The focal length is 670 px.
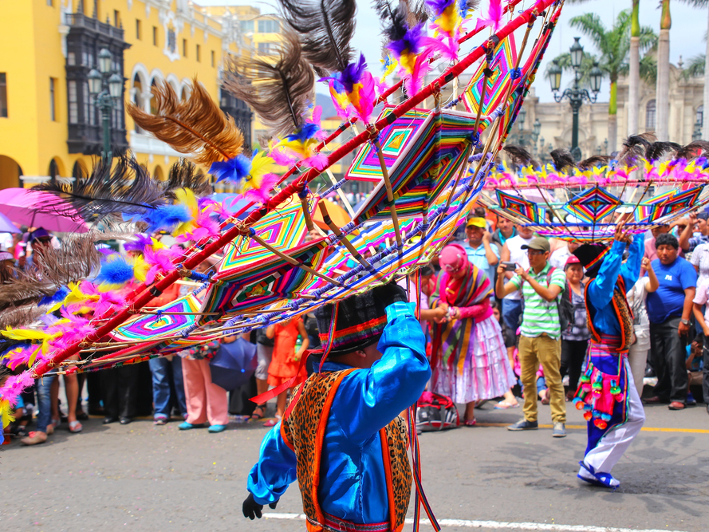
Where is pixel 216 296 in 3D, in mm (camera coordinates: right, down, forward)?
(-427, 94, 2077)

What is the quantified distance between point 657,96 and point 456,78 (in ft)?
77.7

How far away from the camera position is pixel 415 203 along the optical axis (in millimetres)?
2195

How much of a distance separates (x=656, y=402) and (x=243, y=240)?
7180 mm

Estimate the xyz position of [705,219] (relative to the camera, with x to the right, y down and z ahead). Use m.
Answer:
(5.67, -0.75, 10.91)

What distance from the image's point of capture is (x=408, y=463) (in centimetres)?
275

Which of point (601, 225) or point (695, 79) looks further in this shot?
point (695, 79)

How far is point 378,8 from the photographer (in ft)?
6.96

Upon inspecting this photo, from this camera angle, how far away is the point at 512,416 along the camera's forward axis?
7.48 metres

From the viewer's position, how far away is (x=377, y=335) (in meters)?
2.61

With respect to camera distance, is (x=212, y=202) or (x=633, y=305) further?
(x=633, y=305)

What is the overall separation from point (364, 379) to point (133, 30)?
38.0 m

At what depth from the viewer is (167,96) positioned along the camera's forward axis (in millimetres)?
2066

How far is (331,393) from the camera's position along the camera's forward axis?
2.53m

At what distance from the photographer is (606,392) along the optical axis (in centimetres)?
498

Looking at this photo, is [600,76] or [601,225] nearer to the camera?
[601,225]

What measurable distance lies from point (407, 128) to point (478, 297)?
5.03 meters

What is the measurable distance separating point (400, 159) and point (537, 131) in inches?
1069

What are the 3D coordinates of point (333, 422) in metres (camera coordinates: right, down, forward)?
(-0.08, 0.59, 2.54)

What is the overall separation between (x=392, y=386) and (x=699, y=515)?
11.3 ft

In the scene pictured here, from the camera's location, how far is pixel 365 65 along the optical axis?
6.37 feet

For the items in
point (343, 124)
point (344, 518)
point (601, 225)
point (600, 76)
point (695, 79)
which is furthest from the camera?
point (695, 79)

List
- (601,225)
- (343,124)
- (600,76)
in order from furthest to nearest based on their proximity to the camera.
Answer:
(600,76), (601,225), (343,124)
